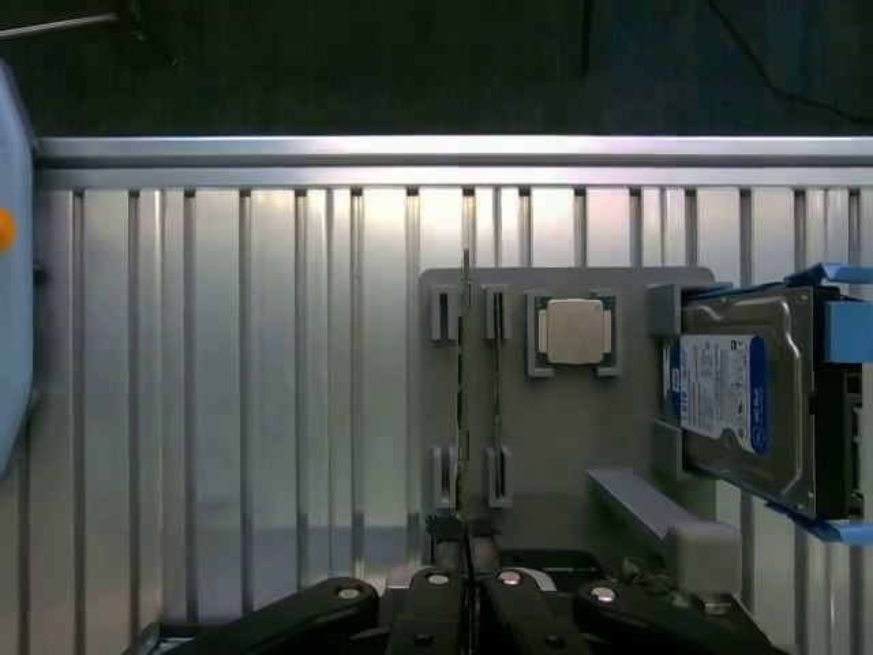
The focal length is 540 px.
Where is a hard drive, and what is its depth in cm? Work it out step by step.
Location: (759, 403)
Endpoints: (761, 288), (765, 498)
Apparent size = √((765 - 761)² + (498 - 288)²) = 210 px
True size ≈ 10.2 cm
Distance = focal length × true size / apparent size = 540 × 10.2 / 210 = 26.2 cm
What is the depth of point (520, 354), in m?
0.37
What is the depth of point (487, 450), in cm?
36.5
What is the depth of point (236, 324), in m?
0.38
